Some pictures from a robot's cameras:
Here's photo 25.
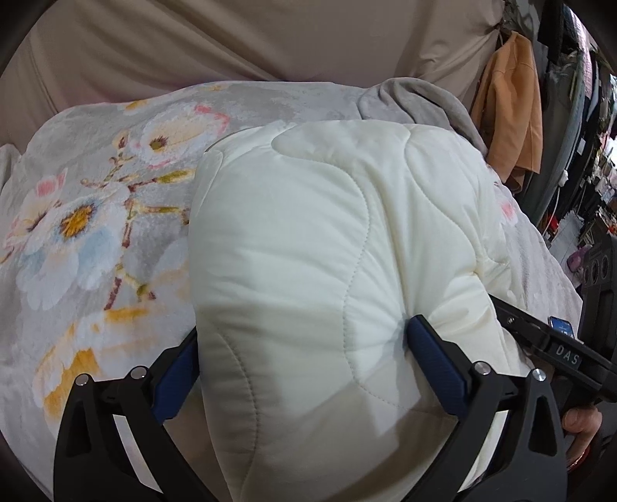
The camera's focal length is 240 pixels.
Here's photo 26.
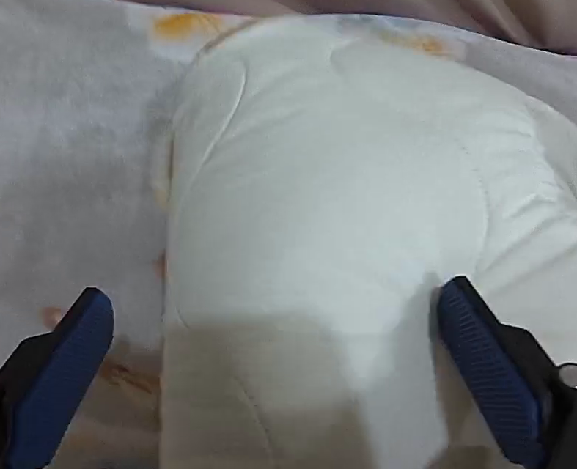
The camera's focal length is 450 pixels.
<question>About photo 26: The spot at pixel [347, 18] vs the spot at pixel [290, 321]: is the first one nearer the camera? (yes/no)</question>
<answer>No</answer>
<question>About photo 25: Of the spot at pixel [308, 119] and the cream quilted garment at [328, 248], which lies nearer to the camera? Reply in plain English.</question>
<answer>Between the cream quilted garment at [328, 248] and the spot at pixel [308, 119], the nearer to the camera turns out to be the cream quilted garment at [328, 248].</answer>
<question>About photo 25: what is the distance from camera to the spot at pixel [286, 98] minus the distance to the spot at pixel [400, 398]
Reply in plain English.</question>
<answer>The range offset of the spot at pixel [286, 98] beyond the spot at pixel [400, 398] is 33.2 centimetres.</answer>
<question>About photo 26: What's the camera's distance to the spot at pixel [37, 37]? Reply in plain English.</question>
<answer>The camera is separated from the spot at pixel [37, 37] by 28.8 centimetres.</answer>
